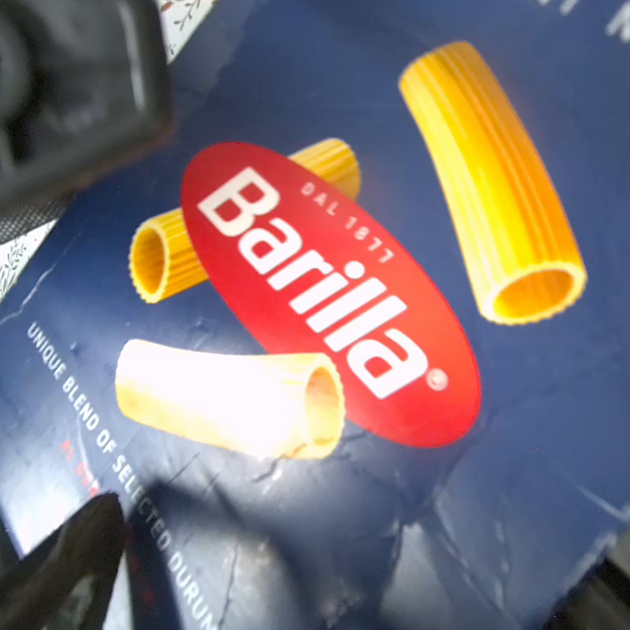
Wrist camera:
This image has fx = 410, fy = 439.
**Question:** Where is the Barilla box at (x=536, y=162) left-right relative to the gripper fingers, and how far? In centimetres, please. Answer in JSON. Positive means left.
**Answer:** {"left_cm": -4}

